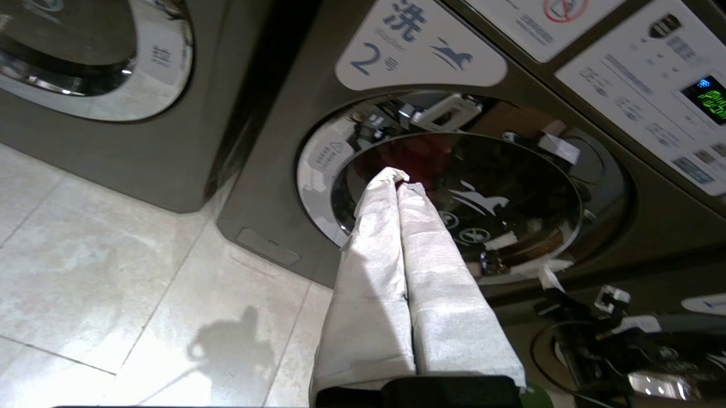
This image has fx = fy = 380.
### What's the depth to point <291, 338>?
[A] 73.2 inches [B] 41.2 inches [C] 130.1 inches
B

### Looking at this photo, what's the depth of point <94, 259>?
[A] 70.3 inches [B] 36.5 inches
B

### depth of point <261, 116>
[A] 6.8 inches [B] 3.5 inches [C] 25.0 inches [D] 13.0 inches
C

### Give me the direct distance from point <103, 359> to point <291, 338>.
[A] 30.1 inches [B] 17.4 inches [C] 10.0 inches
B

